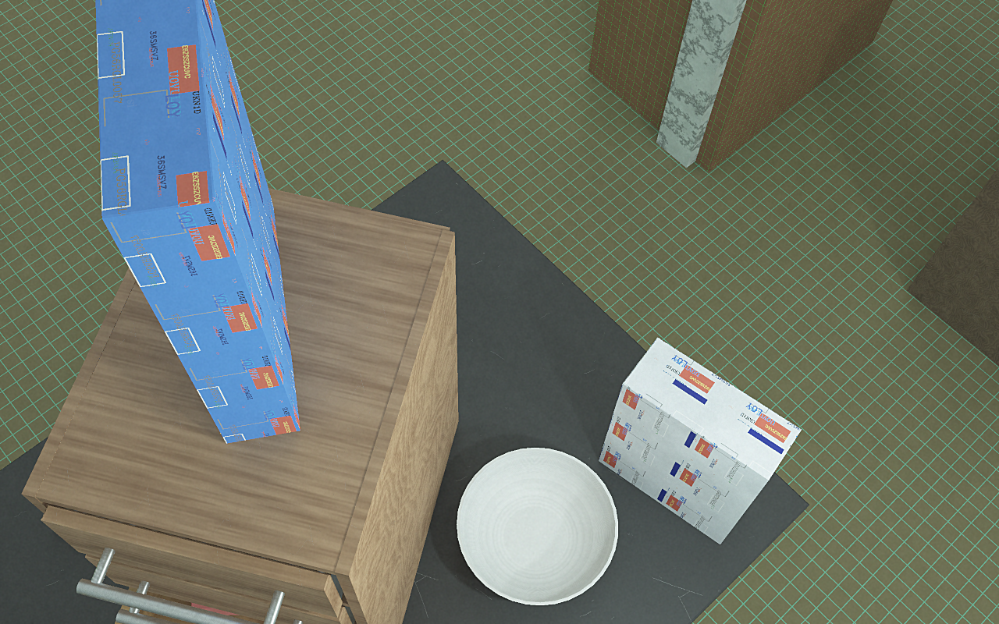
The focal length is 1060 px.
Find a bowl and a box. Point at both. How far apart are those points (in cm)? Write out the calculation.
Bowl: pixel (537, 526), depth ≈ 114.1 cm
Box: pixel (694, 440), depth ≈ 99.1 cm
Gap in the image plane ≈ 18.0 cm
Depth gap = 114.1 − 99.1 = 15.0 cm
Distance = √(gap in the image plane² + depth gap²) = √(18.0² + 15.0²) = 23.4 cm
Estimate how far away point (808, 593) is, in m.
1.964
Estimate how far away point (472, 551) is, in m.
1.101
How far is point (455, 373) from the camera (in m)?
1.068
